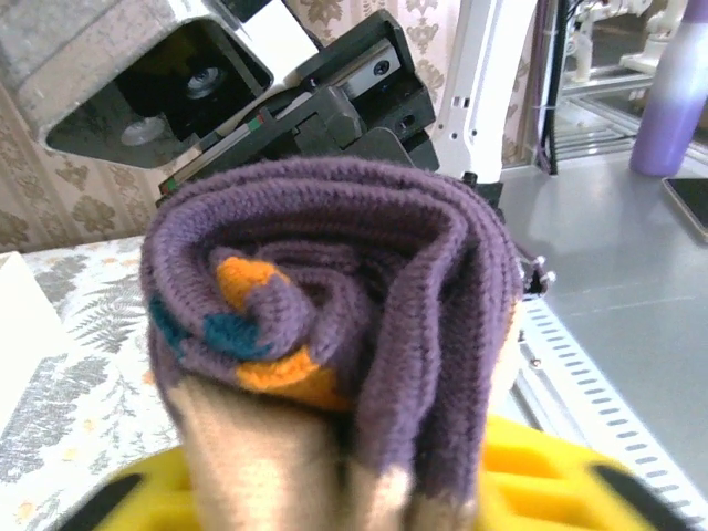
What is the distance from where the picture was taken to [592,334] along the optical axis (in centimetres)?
43.0

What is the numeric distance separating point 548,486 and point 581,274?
19.99 inches

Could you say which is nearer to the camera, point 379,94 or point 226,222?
point 226,222

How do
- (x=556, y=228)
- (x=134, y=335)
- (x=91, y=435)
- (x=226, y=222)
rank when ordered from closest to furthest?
(x=226, y=222) → (x=91, y=435) → (x=134, y=335) → (x=556, y=228)

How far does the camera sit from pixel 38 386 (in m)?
0.439

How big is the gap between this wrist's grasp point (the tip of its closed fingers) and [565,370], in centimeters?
36.6

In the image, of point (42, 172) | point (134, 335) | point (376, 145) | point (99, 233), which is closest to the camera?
point (376, 145)

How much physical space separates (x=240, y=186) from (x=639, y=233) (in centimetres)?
63.9

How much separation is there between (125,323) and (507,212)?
0.536 meters

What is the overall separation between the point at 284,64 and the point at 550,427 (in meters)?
0.343

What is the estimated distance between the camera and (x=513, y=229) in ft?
1.967

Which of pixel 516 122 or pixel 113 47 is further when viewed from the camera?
pixel 516 122

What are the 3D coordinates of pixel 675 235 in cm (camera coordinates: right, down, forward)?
(41.4, -4.1, 55.5)

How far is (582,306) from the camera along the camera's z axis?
46.4 cm

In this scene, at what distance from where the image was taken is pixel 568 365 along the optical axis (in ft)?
1.319

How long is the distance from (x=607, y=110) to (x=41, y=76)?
3.554ft

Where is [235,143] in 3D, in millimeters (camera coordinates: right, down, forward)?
(-39, -39, 136)

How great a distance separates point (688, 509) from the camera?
295mm

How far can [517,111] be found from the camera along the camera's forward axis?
2.330ft

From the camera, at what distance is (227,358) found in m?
0.053

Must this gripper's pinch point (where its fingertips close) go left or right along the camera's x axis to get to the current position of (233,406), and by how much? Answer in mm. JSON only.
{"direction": "left", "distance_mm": 17}

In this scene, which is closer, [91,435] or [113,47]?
[113,47]

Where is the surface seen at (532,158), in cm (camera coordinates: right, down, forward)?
(30.6, -18.8, 75.0)

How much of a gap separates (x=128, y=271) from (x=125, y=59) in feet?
1.939

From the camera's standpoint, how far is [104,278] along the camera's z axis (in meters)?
0.592

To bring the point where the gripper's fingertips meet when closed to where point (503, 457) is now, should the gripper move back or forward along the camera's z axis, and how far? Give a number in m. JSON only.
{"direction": "back", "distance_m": 0.022}

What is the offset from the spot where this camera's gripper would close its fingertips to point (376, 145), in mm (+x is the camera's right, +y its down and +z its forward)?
(4, -69, 30)
